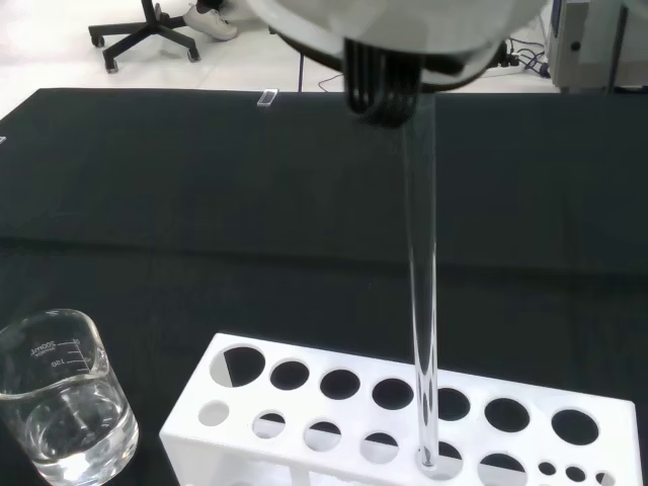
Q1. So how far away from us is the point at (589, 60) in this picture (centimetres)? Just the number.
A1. 212.8

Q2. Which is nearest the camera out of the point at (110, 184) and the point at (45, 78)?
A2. point at (110, 184)

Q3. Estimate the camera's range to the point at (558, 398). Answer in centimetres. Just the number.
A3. 31.6

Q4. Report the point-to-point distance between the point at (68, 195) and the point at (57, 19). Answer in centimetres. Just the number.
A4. 330.0

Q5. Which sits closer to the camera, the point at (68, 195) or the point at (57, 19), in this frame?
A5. point at (68, 195)

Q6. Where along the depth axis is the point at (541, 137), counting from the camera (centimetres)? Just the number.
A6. 69.1

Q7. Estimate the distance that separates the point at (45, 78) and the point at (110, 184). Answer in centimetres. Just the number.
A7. 254.3

